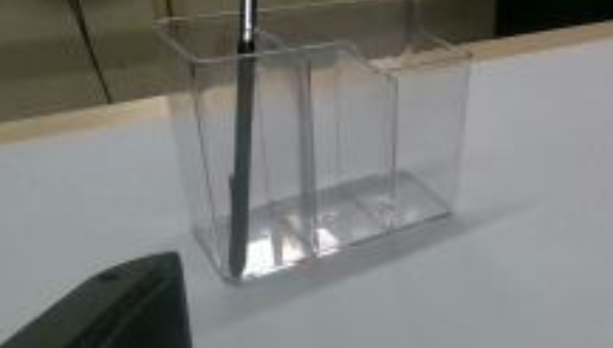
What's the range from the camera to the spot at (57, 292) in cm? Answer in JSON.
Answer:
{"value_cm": 28.3}
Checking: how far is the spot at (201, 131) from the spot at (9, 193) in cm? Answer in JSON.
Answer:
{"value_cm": 17.0}
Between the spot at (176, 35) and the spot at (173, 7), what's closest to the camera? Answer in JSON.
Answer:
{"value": "spot at (176, 35)"}
